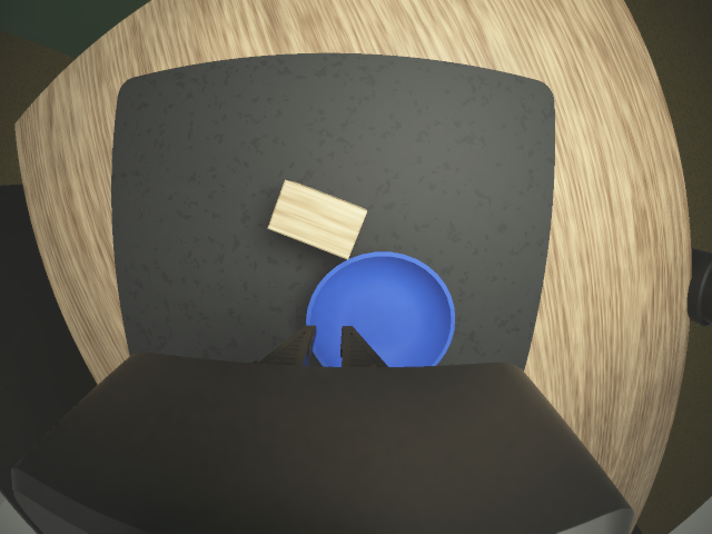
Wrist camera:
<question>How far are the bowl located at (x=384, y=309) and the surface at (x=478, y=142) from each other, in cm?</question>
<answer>14.3 centimetres</answer>
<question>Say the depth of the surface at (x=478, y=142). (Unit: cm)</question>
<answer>21.8 centimetres</answer>
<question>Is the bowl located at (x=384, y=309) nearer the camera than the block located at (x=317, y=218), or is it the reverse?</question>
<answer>the block</answer>
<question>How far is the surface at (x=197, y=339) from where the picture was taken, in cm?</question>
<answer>25.4 centimetres</answer>
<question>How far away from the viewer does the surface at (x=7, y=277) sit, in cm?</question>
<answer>29.3 centimetres</answer>
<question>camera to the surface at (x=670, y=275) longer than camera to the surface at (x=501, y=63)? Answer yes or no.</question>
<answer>yes</answer>
